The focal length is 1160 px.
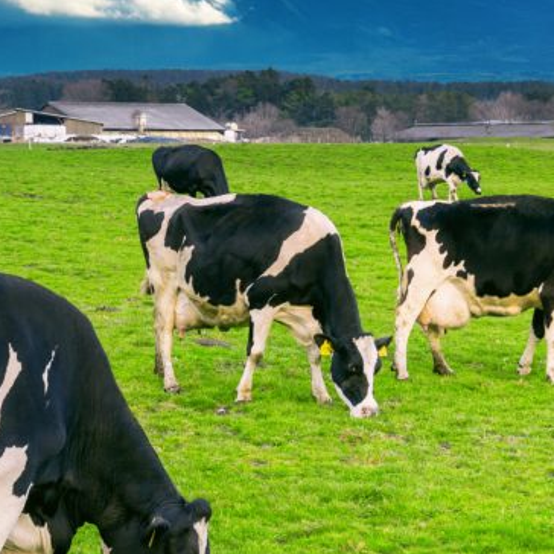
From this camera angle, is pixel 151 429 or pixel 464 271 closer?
pixel 151 429

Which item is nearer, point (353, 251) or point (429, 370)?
point (429, 370)

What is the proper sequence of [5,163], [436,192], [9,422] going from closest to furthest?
1. [9,422]
2. [436,192]
3. [5,163]

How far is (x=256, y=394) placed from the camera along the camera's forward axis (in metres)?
14.5

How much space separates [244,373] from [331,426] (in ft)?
4.90

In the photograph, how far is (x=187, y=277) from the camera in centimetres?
1388

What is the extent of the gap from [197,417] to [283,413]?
1.05m

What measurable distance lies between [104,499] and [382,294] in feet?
51.6

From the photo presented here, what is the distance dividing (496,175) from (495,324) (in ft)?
108

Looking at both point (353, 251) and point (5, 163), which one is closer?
point (353, 251)

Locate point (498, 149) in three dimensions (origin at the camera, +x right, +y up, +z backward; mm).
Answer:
(11667, 6730, -61377)

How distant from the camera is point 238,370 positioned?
16.0 meters

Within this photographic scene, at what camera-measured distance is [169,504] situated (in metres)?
7.35

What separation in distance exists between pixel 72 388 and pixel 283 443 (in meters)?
5.50

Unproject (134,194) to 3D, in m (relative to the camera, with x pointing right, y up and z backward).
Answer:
(-4.94, 2.87, -39.85)

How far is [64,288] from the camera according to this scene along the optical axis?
71.3 ft

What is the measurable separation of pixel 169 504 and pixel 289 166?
48815mm

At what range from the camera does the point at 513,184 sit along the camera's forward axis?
47081mm

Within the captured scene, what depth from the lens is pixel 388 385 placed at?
594 inches

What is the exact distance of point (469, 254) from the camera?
15.3 m

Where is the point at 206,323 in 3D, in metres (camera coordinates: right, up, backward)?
(-0.87, -0.56, -14.26)

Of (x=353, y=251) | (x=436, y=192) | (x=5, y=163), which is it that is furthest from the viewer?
(x=5, y=163)

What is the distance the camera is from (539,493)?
10889mm
